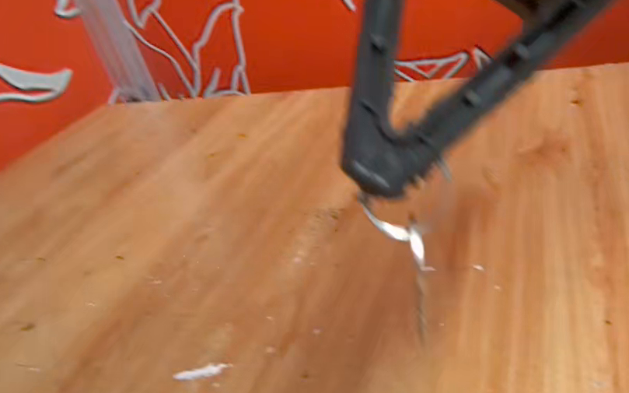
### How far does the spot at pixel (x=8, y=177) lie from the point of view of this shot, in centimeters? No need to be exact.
About 66 centimeters from the camera.

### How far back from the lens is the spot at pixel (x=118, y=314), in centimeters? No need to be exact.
It's 39 centimeters away.

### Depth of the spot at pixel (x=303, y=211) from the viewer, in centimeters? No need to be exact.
Roughly 43 centimeters from the viewpoint.

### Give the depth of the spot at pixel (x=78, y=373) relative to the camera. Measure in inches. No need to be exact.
14 inches, roughly.

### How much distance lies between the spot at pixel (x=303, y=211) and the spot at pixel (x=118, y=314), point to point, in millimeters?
Estimated: 139 millimeters.

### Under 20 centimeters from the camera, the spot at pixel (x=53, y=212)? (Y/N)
N

